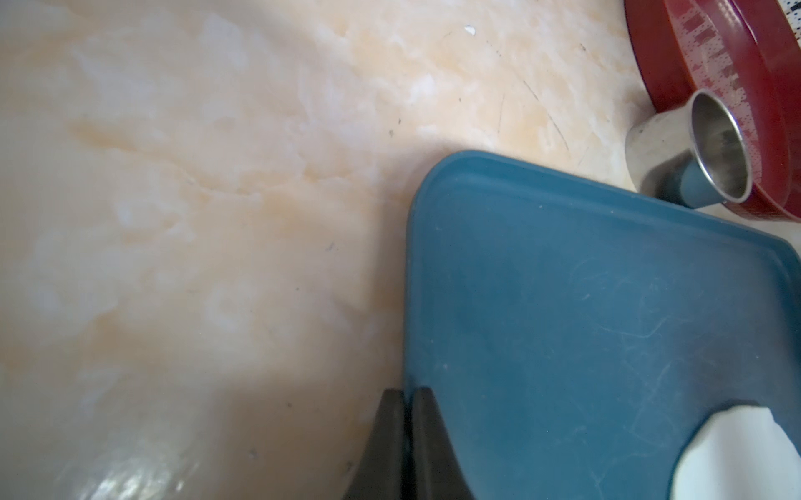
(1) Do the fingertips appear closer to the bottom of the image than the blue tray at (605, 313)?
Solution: Yes.
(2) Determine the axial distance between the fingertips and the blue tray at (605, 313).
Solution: 1.9 in.
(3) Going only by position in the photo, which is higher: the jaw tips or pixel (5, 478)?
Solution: The jaw tips.
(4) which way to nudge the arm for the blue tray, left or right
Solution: Right.
